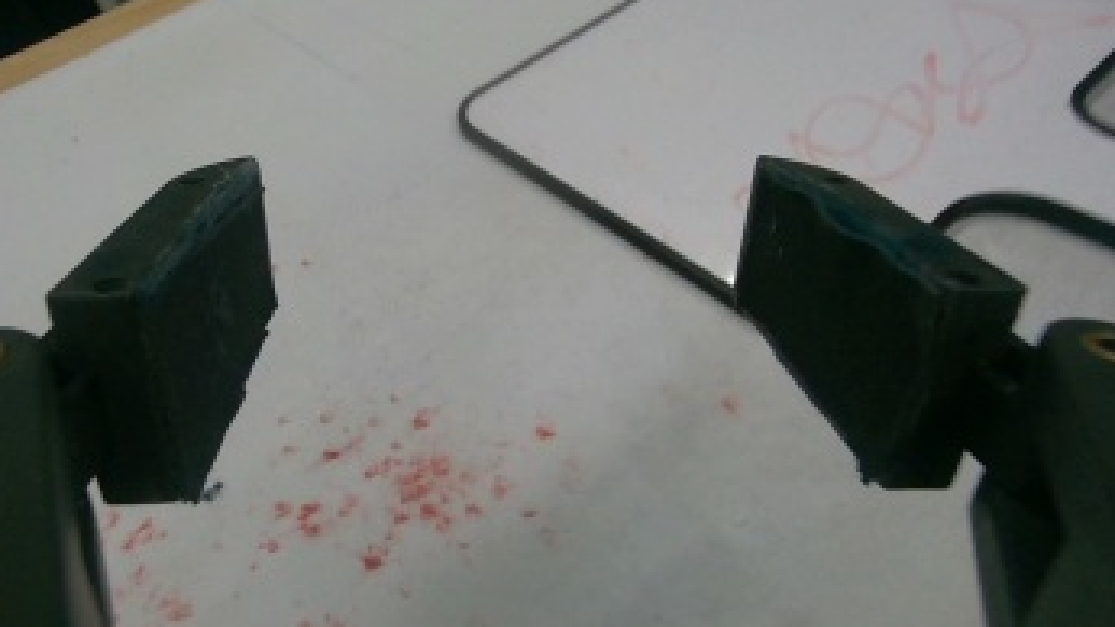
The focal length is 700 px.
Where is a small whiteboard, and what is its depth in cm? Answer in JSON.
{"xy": [848, 53], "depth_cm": 25.5}
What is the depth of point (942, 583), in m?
0.137
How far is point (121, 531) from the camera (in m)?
0.175
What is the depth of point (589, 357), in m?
0.188
